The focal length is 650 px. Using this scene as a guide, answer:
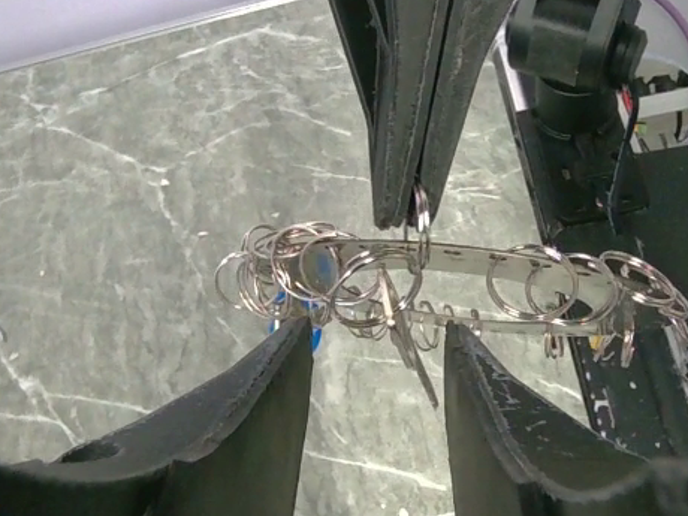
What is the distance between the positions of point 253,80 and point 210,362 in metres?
0.29

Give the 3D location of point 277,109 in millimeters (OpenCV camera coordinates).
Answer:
(-61, -140, 619)

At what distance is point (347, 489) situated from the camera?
44.6cm

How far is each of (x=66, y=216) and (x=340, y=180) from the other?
263mm

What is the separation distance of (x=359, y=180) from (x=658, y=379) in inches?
11.22

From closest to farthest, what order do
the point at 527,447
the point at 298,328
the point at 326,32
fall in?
the point at 527,447
the point at 298,328
the point at 326,32

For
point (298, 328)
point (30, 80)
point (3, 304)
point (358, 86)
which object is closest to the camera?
point (298, 328)

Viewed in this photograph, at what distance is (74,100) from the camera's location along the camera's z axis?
0.69 metres

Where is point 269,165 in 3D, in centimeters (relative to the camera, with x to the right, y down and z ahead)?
(-6.5, -8.3, 59.0)

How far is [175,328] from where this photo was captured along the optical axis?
54.0cm

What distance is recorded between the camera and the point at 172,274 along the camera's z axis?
0.56m

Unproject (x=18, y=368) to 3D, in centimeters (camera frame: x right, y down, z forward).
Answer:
(-26.9, 9.2, 56.3)

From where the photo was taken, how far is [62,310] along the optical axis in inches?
22.77

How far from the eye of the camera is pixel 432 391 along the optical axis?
44.5cm

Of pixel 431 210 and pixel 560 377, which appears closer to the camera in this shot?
pixel 431 210

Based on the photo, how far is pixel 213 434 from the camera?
0.08m

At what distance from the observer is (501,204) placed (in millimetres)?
511

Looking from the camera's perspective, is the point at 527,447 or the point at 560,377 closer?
the point at 527,447

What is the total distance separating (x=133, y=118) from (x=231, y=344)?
27.6 cm

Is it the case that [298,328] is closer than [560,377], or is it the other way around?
[298,328]

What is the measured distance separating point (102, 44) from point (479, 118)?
1.414 feet

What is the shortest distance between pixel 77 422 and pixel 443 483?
293 millimetres

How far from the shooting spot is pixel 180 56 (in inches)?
26.95
